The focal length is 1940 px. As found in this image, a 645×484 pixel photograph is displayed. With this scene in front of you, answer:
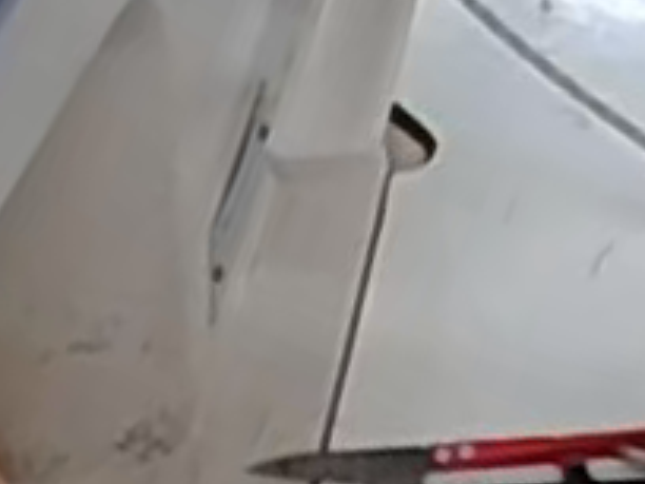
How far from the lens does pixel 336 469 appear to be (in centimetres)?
43.4

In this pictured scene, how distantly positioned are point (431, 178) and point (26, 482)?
0.478 feet

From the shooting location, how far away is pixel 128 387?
415 millimetres

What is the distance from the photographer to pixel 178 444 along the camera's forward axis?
0.432 meters

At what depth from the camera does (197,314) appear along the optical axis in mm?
435

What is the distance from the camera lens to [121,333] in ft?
1.322

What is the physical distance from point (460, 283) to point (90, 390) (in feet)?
0.371

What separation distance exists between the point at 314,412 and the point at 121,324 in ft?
0.209

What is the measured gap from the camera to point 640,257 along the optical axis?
489 millimetres

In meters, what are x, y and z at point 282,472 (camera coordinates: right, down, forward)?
(-0.009, 0.051, 0.434)

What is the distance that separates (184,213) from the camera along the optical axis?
1.305 ft

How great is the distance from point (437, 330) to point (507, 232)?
0.041m

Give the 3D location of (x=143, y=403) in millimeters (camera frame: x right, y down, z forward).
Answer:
(-39, 35, 421)

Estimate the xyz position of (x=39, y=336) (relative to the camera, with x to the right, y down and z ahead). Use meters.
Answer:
(-0.058, 0.020, 0.398)

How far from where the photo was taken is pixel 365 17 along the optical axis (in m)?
0.476

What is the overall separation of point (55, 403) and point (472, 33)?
0.445 ft

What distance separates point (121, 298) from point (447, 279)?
114 mm

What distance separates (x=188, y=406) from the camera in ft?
1.415
